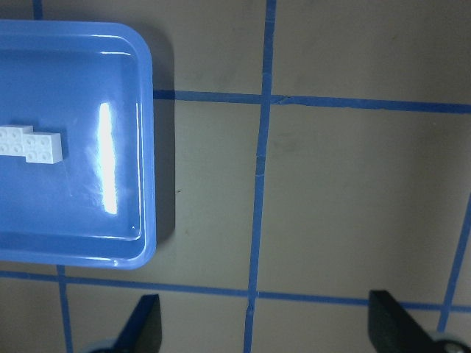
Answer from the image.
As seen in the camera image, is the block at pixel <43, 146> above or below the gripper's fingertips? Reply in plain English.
In the camera image, the block at pixel <43, 146> is above the gripper's fingertips.
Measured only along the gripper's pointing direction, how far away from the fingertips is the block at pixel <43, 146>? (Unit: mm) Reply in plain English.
223 mm forward.
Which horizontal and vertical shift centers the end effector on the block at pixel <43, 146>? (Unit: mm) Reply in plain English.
Adjust 225 mm to the left and 66 mm up.
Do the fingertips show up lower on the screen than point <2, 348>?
No.
